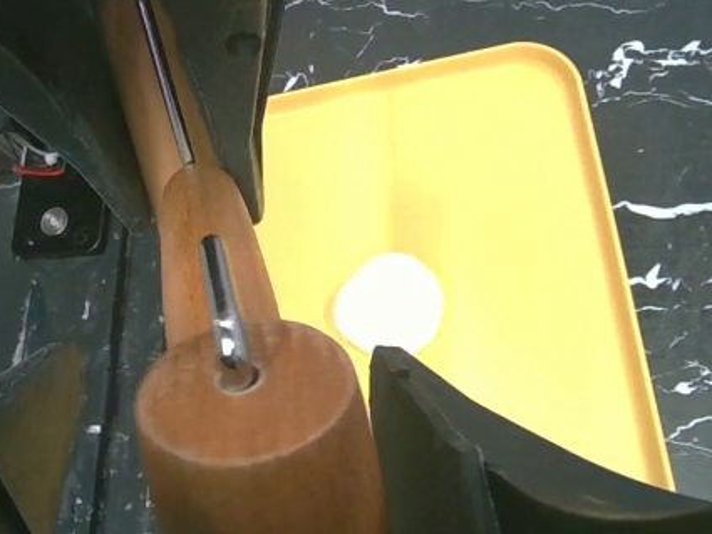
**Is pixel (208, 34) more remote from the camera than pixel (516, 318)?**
No

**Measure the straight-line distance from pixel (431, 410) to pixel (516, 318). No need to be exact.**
~30 centimeters

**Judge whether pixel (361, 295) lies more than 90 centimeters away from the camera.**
No

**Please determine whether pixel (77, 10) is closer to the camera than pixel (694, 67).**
Yes

